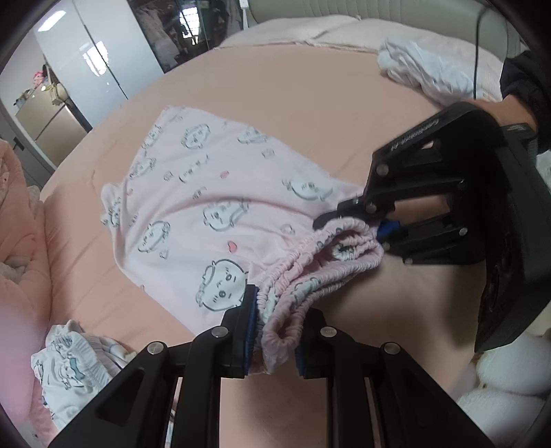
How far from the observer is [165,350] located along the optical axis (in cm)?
6.5

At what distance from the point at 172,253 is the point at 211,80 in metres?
0.461

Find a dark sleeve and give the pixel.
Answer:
(520, 83)

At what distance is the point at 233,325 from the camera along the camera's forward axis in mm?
87

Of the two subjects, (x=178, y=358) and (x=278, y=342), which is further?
(x=278, y=342)

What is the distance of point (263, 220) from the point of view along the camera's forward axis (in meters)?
0.166

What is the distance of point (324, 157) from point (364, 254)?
11.2 centimetres

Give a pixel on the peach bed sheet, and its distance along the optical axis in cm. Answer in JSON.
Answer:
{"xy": [275, 86], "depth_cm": 30.4}

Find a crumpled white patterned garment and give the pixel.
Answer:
(69, 358)

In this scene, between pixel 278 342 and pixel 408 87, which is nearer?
pixel 278 342

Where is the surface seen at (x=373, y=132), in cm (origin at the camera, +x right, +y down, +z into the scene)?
(11.6, -11.8, 20.7)

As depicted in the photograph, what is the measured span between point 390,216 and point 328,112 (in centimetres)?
16.7

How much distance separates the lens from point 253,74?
36.1 cm

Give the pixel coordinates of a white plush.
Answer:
(510, 368)

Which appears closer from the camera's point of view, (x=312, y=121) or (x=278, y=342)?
(x=278, y=342)

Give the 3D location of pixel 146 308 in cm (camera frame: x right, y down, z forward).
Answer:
(-11.9, 7.0, 16.5)

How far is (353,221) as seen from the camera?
0.127 metres

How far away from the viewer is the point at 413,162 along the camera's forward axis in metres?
0.093

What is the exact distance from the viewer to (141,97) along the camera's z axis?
561mm

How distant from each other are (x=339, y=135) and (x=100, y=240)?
1.111 feet

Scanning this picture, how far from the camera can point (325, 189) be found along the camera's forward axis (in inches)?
6.81
